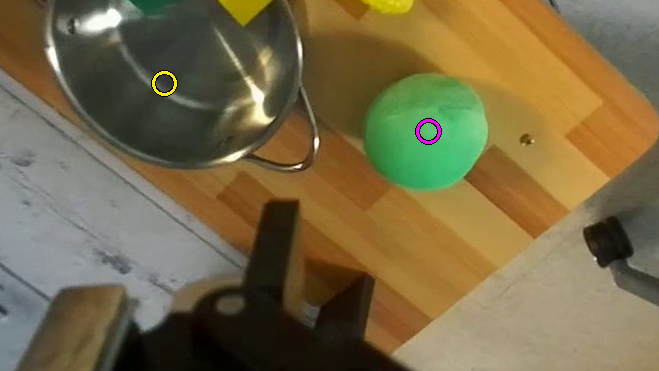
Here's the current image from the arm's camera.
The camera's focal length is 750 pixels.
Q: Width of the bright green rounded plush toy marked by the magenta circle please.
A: My estimate is 6.4 cm.
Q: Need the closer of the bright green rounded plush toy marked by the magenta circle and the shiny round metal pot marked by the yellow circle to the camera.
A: The bright green rounded plush toy is closer.
